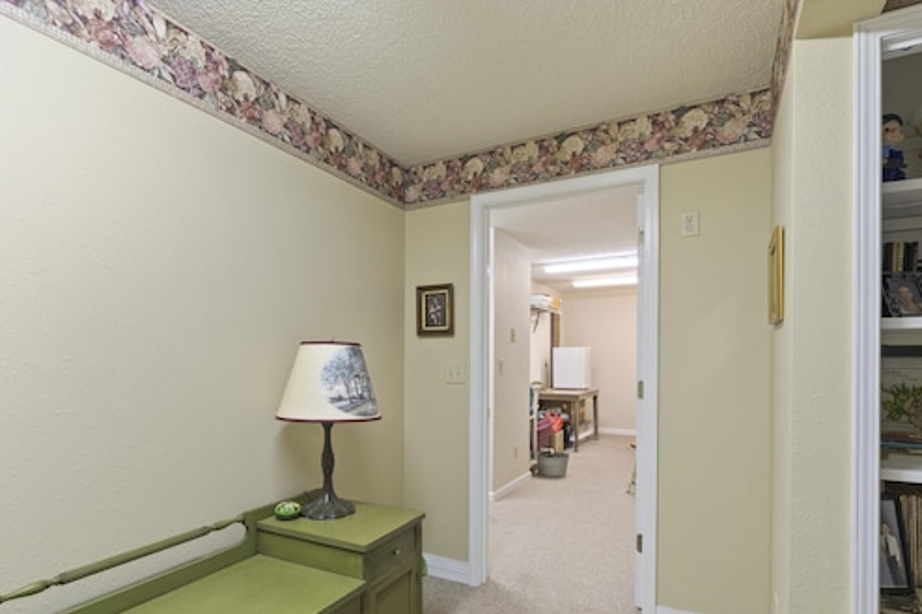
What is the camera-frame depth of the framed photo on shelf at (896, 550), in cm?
129.8
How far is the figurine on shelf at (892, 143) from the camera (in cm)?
141.4
